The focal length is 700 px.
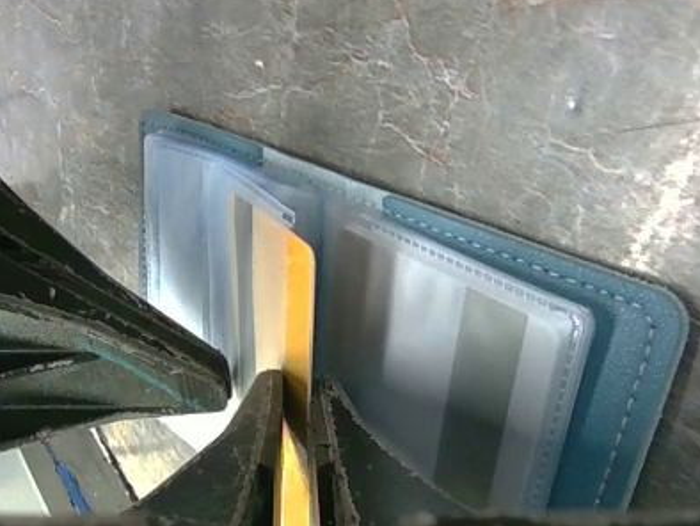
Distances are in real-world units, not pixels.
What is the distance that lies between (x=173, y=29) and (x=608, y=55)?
0.417ft

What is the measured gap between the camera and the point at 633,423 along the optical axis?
0.106 meters

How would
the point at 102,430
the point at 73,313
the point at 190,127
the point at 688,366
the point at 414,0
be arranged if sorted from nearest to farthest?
the point at 688,366 → the point at 414,0 → the point at 73,313 → the point at 190,127 → the point at 102,430

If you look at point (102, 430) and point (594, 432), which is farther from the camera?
point (102, 430)

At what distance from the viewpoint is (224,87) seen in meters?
0.175

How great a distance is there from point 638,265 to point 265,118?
94 millimetres

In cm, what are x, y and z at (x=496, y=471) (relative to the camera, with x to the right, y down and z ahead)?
(2.7, 3.8, 12.6)

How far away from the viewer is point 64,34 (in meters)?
0.249

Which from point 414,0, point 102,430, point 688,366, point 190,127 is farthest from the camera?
point 102,430

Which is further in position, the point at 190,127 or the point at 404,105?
the point at 190,127

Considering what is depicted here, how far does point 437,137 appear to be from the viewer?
12.6 cm

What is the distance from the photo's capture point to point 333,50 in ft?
0.468

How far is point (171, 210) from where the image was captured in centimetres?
20.1

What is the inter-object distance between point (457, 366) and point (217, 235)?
8.0 cm

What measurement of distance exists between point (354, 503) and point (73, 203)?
0.231 metres

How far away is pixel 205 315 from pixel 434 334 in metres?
0.085

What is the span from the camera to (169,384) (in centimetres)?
17.2

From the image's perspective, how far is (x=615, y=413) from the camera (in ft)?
0.352

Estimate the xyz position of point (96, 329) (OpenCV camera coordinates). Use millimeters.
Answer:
(-59, 15, 157)

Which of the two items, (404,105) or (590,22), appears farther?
(404,105)

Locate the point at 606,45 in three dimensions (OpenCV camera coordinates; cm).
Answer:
(3.5, -3.0, 10.0)

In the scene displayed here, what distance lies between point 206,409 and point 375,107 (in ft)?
0.300

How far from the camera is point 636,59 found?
9.8 centimetres
